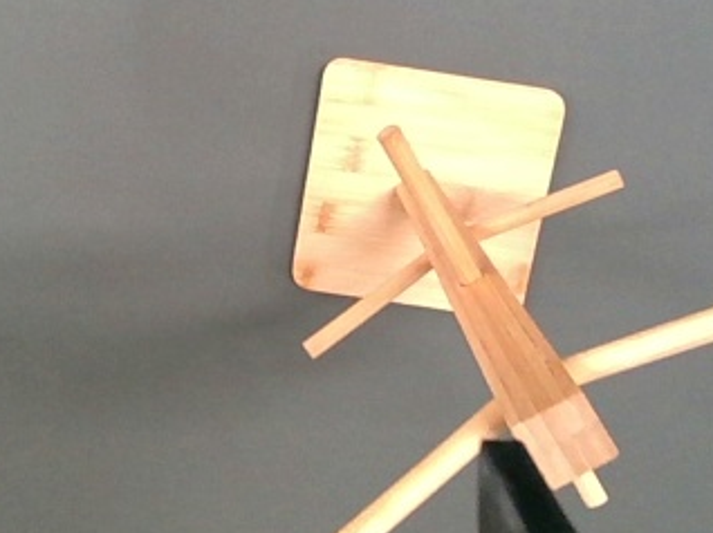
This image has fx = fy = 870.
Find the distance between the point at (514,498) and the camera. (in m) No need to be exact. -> 0.14 m or so.
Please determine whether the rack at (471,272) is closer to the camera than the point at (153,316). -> yep
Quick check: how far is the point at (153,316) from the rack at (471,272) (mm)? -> I'd say 311 mm.
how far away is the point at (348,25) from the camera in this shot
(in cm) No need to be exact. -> Maybe 57 cm.
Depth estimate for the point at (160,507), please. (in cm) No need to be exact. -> About 66 cm from the camera.
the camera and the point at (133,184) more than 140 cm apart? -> nope
